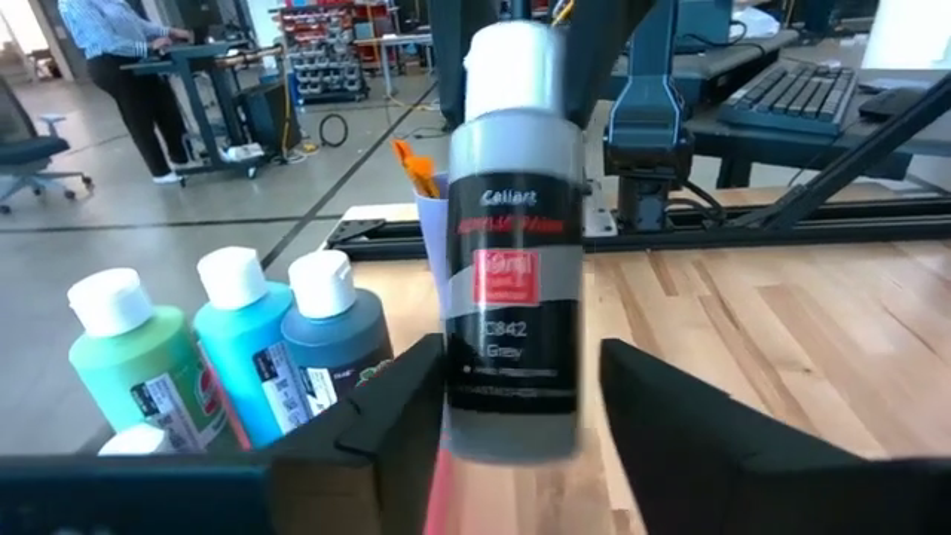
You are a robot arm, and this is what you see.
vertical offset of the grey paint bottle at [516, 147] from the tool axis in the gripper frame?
up by 4.5 centimeters

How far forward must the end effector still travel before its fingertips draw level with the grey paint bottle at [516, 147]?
1.2 centimeters

